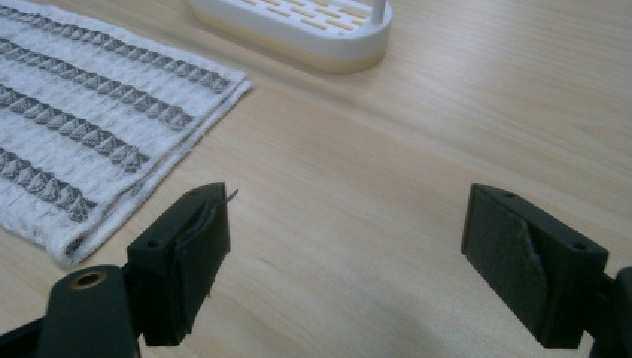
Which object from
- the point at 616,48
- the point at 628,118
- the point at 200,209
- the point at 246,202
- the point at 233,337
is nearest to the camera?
the point at 200,209

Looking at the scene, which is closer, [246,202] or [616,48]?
[246,202]

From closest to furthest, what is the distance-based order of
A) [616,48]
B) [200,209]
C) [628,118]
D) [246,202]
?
[200,209] → [246,202] → [628,118] → [616,48]

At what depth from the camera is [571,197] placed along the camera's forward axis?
0.154 m

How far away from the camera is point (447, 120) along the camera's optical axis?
0.184m

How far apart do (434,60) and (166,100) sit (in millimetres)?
175

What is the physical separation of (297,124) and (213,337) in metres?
0.115

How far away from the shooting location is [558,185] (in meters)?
0.158

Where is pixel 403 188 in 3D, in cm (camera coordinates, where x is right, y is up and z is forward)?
(4.3, -0.5, 16.0)

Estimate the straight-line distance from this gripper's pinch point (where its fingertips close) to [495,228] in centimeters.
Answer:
4.8

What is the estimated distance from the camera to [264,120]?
0.189 m

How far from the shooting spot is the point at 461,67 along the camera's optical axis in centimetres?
21.0

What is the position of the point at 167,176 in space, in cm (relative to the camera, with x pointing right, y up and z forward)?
(-7.7, 0.1, 16.8)

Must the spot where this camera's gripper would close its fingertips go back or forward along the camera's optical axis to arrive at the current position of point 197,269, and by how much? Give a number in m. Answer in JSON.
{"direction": "back", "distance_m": 0.038}

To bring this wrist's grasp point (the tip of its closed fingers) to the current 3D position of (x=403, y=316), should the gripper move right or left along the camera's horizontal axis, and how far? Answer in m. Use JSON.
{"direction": "right", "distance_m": 0.026}

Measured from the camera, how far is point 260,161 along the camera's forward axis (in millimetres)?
172

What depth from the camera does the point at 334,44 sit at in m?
0.195

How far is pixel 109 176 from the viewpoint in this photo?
0.169m

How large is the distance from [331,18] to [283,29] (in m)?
0.038

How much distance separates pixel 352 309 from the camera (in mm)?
129

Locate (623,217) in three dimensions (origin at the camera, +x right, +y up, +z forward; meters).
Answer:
(0.141, -0.018, 0.148)

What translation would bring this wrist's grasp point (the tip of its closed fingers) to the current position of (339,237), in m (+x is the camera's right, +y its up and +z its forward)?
(0.002, -0.020, 0.034)

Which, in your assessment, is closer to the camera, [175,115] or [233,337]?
[233,337]

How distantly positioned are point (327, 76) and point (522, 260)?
0.164 meters

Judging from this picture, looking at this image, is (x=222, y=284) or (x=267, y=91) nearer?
(x=222, y=284)

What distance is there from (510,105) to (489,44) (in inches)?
2.38

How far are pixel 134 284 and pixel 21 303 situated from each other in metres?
0.114
